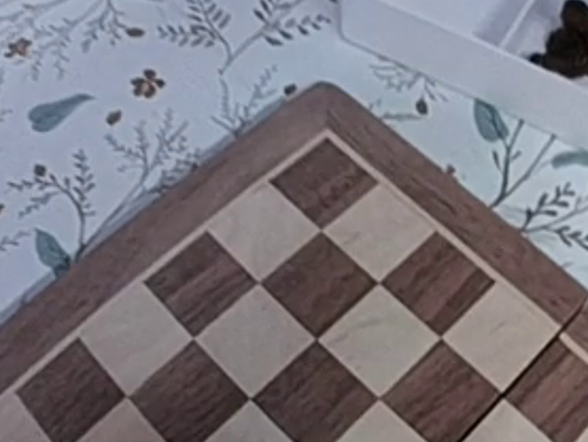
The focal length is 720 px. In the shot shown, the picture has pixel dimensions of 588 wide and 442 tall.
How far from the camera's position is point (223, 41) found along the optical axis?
0.350 m

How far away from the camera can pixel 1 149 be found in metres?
0.324

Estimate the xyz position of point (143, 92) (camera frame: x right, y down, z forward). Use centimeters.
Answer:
(-7.2, -6.0, 33.6)

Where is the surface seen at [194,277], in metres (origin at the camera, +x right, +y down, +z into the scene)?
(-0.036, 0.020, 0.259)

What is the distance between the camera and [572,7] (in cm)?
31.4

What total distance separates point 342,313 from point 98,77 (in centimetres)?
17.7

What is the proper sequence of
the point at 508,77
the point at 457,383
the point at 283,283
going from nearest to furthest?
the point at 457,383
the point at 283,283
the point at 508,77

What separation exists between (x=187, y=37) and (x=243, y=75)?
0.040 meters

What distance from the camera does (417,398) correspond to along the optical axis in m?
0.233

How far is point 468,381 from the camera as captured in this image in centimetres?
23.4

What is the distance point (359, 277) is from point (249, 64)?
0.135 m

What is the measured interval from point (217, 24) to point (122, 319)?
0.556 ft

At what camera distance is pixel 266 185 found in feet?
0.911

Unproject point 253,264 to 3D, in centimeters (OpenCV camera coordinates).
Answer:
(-1.5, 1.6, 26.1)

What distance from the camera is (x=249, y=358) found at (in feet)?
0.797

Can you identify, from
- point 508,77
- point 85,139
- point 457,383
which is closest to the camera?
point 457,383

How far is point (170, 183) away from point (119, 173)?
0.025 m

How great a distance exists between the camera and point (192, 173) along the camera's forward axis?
0.282 m

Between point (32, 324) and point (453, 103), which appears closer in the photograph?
point (32, 324)

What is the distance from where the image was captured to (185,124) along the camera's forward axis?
1.066 ft

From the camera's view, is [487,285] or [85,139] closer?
[487,285]

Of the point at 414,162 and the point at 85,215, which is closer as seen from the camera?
the point at 414,162

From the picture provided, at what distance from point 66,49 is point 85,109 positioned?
1.71 inches
